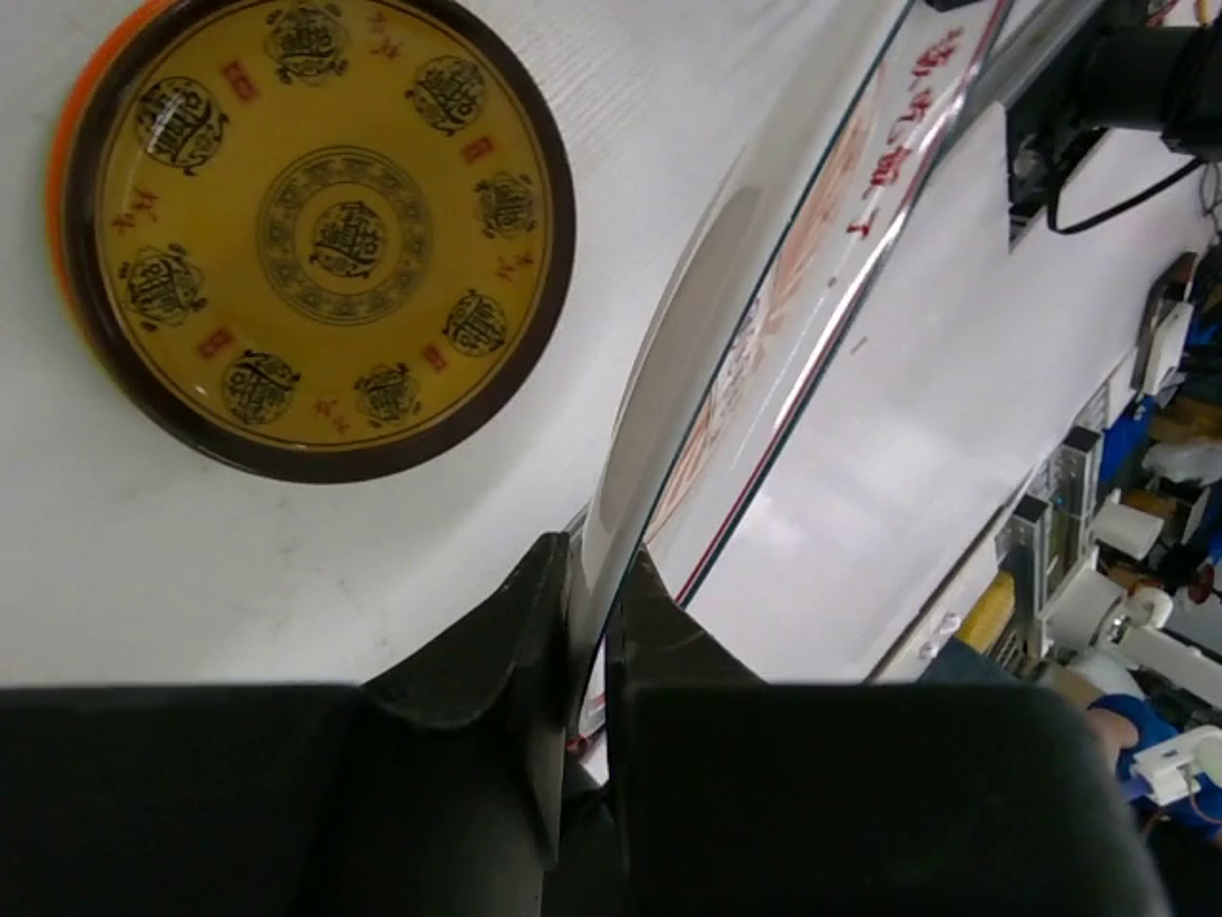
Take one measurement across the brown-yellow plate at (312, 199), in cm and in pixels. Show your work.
True size ≈ 15.0 cm
Opposite edges: (52, 240), (573, 240)
Size in pixels = 573 − 52 = 521 px
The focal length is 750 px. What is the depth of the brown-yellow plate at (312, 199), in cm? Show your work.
Depth = focal length × true size ÷ size in pixels = 750 × 15.0 ÷ 521 = 21.6 cm
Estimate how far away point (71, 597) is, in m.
0.242
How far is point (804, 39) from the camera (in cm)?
34.7
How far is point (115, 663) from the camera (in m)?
0.260
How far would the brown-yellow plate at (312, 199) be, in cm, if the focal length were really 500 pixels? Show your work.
Depth = focal length × true size ÷ size in pixels = 500 × 15.0 ÷ 521 = 14.4 cm
